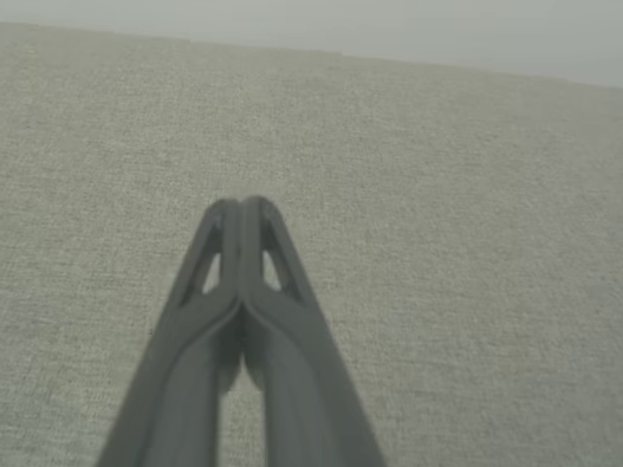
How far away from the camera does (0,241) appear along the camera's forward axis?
24.0cm

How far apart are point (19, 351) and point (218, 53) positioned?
0.983 ft

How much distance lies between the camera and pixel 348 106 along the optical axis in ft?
1.255

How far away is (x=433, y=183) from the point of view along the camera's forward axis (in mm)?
320

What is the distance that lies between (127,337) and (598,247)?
0.227m

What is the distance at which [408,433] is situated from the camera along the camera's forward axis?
210 mm

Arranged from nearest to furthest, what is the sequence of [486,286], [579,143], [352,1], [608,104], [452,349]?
[452,349] → [486,286] → [579,143] → [608,104] → [352,1]

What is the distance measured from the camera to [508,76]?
473 millimetres

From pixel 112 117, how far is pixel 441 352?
22.2cm

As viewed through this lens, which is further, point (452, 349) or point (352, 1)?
point (352, 1)

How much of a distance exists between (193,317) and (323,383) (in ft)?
0.066

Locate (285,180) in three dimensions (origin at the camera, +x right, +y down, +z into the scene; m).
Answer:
(-0.013, -0.028, 0.303)

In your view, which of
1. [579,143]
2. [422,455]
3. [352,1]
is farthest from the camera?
[352,1]

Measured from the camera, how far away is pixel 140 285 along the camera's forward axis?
235 millimetres

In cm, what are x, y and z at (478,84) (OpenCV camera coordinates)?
(12.9, -11.6, 45.1)

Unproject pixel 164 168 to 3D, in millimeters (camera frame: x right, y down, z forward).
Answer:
(-76, -34, 296)

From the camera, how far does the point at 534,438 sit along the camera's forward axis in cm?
21.7

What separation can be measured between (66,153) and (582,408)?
0.856 feet

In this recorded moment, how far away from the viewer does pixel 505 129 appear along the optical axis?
38.5 centimetres

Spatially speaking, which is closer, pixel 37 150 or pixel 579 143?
pixel 37 150

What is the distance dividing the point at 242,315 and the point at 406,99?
1.151ft

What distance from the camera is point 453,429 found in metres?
0.214

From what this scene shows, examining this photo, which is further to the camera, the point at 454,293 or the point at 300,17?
the point at 300,17
